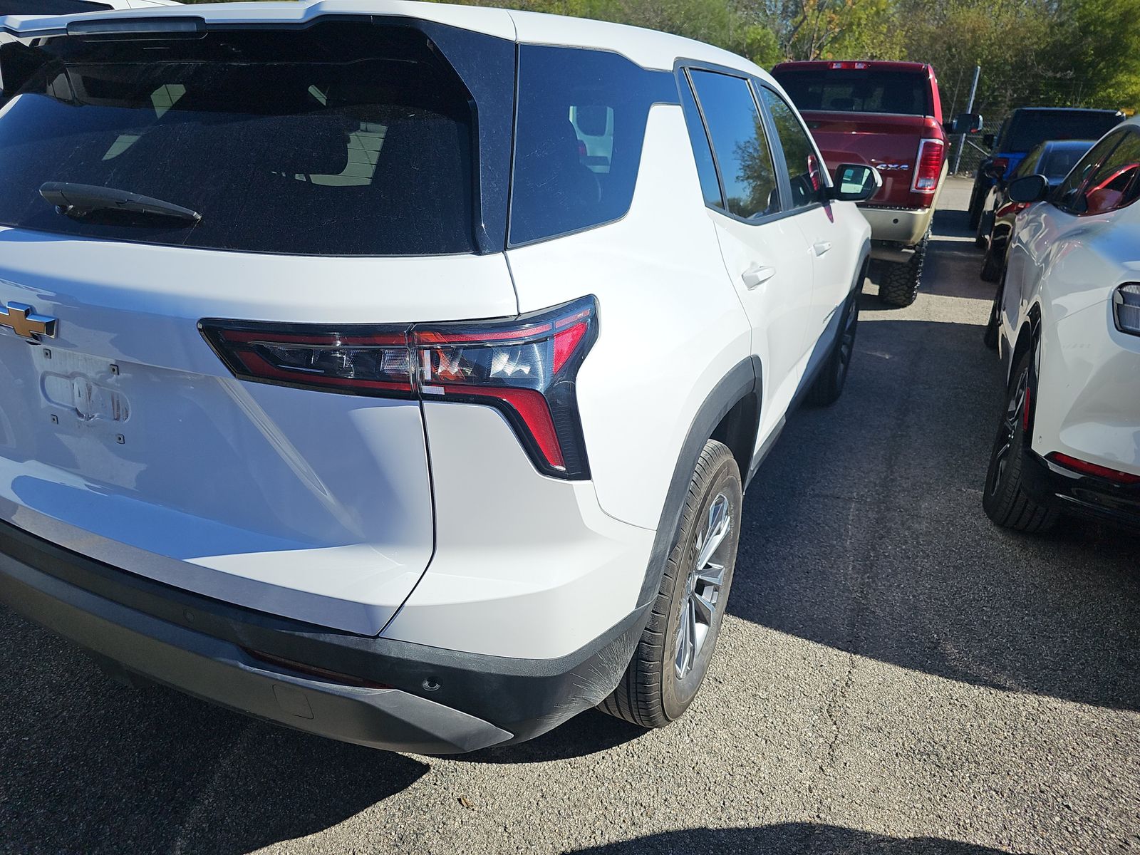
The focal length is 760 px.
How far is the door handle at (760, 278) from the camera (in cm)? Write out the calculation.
Opposite edges: (743, 283), (773, 267)
Actual size ~ 8.0 cm
Size in pixels = sqrt((773 - 743)**2 + (283 - 267)**2) = 34 px
Depth = focal length * actual size / size in pixels = 760 * 8.0 / 34 = 178.8 cm
